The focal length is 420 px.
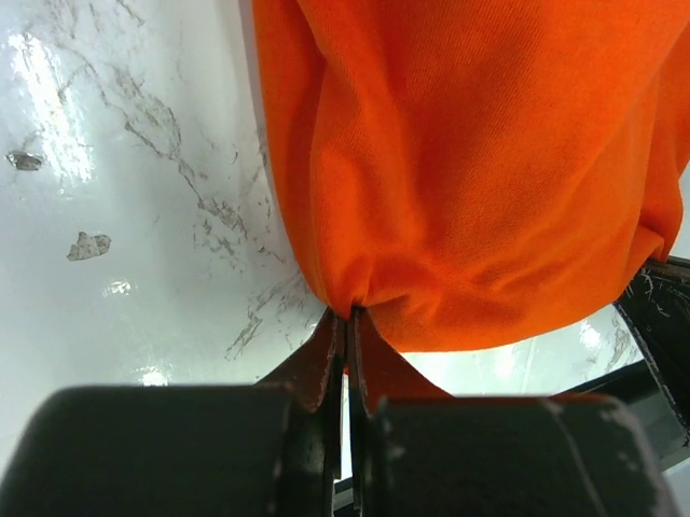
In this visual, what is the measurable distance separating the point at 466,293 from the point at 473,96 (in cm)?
6.6

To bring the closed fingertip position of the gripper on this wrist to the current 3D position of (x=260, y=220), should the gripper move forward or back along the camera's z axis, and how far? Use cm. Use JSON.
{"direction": "back", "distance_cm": 2.3}

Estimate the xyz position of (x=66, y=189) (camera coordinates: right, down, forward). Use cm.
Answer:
(-7.0, -1.8, 10.3)

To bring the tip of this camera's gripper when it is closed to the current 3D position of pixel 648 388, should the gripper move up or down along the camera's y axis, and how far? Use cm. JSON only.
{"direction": "down", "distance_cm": 6.9}

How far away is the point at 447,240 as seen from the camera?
133mm

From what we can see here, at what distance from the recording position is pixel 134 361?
0.428 ft

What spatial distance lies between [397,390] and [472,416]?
46 mm

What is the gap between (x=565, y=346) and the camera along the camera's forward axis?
221mm

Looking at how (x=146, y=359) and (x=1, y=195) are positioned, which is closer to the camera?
(x=1, y=195)

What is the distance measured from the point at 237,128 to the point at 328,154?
2.5 cm

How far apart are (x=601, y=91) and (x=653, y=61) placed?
20 millimetres

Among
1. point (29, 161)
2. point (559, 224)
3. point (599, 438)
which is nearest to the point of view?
point (599, 438)

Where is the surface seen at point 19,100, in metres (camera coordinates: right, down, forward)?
(-0.073, -0.035, 0.092)

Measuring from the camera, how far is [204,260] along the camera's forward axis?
4.91 inches

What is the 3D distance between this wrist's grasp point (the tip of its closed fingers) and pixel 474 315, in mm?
46

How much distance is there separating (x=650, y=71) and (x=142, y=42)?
0.137 metres

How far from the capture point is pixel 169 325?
130mm

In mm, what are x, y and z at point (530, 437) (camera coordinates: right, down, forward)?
(14, 13, 31)

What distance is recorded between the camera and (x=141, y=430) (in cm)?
3.2

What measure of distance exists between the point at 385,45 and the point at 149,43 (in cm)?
5.7

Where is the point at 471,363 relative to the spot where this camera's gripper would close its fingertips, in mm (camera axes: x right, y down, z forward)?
(58, 29, 47)

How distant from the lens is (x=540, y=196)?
0.127 metres

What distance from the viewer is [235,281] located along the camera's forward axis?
13.2 centimetres

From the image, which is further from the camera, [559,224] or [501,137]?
[559,224]

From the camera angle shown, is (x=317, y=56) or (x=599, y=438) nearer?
(x=599, y=438)

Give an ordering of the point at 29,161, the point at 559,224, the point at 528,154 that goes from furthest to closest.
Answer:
the point at 559,224
the point at 528,154
the point at 29,161

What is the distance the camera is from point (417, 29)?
10.5 cm
